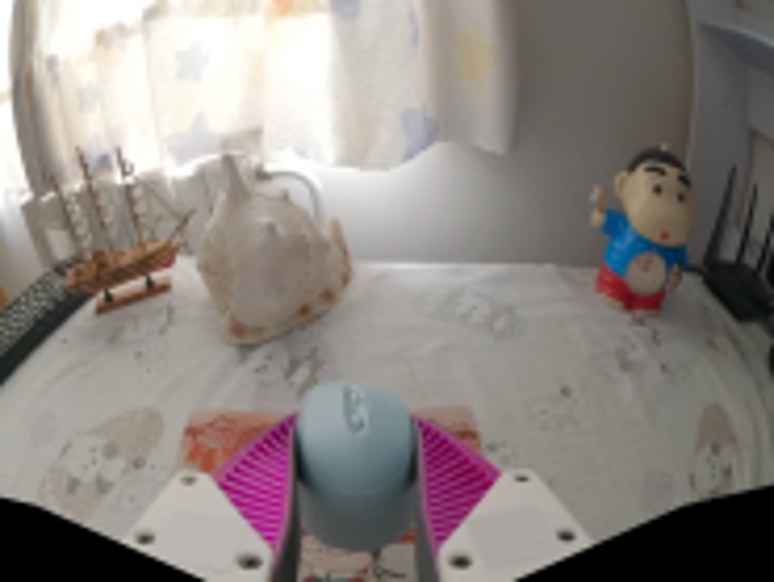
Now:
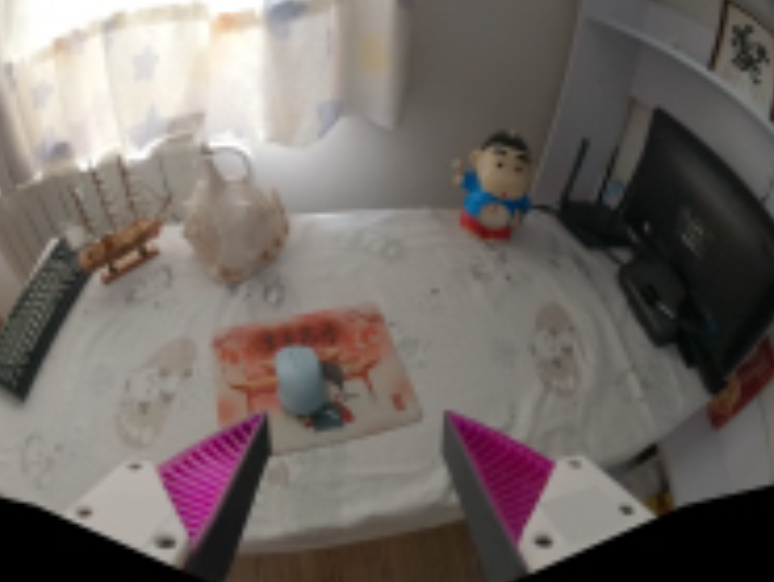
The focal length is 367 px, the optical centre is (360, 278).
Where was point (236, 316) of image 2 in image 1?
[234, 396]
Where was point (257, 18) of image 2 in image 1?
[321, 3]
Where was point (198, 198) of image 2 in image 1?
[217, 216]
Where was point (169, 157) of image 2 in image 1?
[215, 177]
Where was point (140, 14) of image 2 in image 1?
[187, 5]
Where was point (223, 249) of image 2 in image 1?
[236, 290]
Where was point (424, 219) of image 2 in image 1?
[548, 280]
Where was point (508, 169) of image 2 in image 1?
[669, 197]
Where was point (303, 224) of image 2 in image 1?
[373, 273]
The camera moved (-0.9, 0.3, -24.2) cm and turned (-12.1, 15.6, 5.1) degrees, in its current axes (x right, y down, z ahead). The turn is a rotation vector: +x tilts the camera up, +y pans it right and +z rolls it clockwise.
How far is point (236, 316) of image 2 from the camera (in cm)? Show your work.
Match in image 1: (234, 396)
Lens distortion: too large to triangulate
Depth by eye ≈ 54.5 cm
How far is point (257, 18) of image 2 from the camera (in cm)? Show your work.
Match in image 1: (321, 3)
Lens distortion: too large to triangulate
Depth by eye ≈ 55.4 cm
